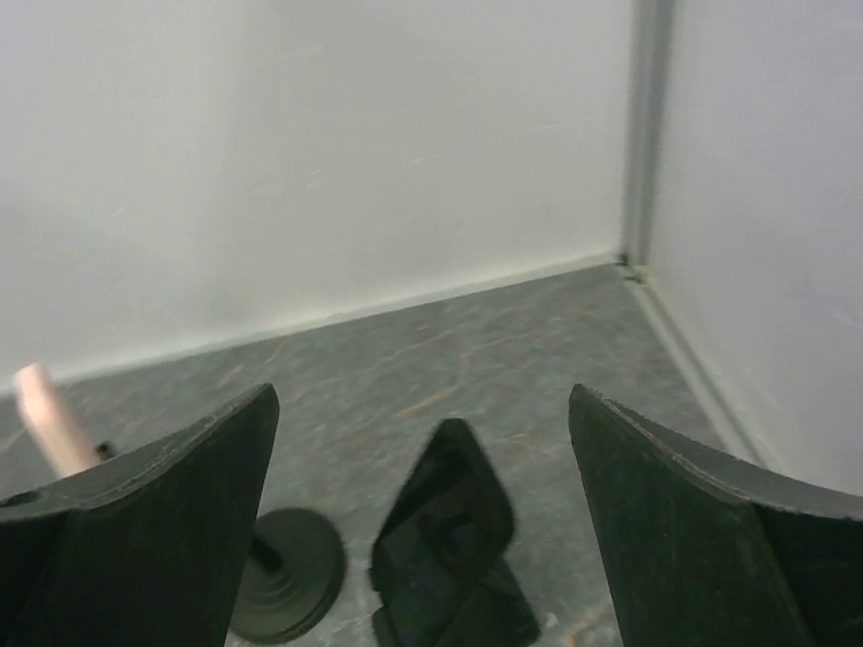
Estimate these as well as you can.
**Question:** Hey, is the black round-based phone stand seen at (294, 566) within 800 millimetres of your fingertips right now? Yes or no?
**Answer:** Yes.

